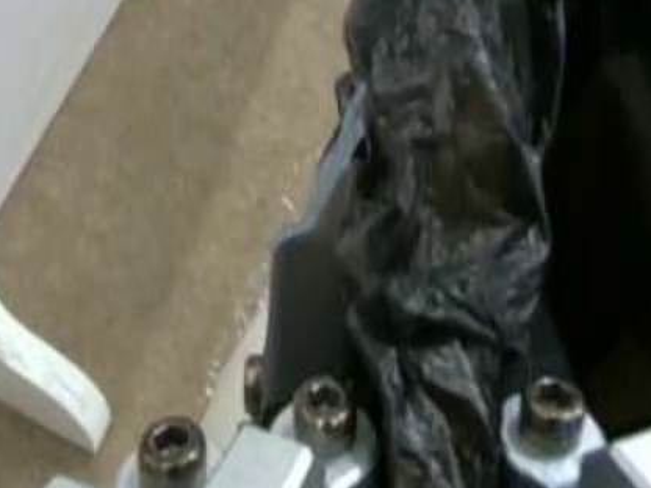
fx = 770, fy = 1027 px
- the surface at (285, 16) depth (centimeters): 78.5
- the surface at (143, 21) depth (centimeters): 72.6
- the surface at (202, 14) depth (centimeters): 75.1
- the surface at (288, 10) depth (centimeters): 78.8
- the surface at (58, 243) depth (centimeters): 61.5
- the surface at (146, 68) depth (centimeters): 70.6
